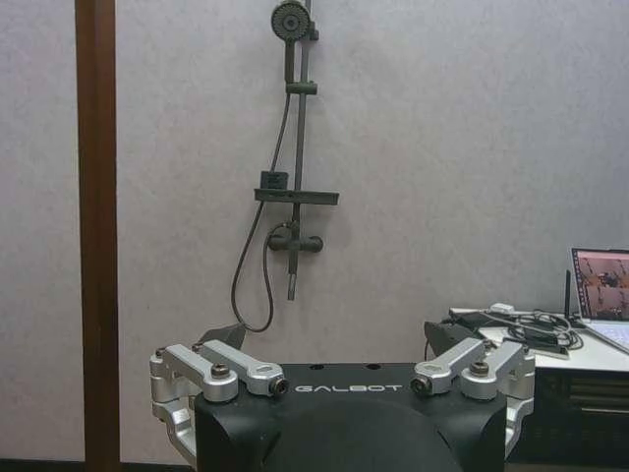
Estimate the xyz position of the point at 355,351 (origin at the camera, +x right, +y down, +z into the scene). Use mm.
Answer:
(144, 409, 1437)

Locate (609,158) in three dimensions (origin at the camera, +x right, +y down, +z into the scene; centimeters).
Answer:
(105.0, -29.6, 137.4)

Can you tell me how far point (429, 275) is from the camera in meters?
1.411

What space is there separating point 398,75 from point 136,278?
118.2 centimetres

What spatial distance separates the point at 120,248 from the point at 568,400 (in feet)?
4.723

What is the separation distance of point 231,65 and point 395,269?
36.33 inches

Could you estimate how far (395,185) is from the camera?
54.22 inches

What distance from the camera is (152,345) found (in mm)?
1375

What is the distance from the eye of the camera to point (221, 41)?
1.323 metres

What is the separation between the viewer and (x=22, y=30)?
1314 mm

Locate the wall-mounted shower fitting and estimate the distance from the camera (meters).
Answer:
(290, 166), 1.368 meters

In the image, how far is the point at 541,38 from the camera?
1.331 metres

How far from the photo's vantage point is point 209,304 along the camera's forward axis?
1.413 m

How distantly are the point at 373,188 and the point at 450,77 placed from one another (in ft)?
1.531

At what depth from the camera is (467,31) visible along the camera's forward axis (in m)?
1.326
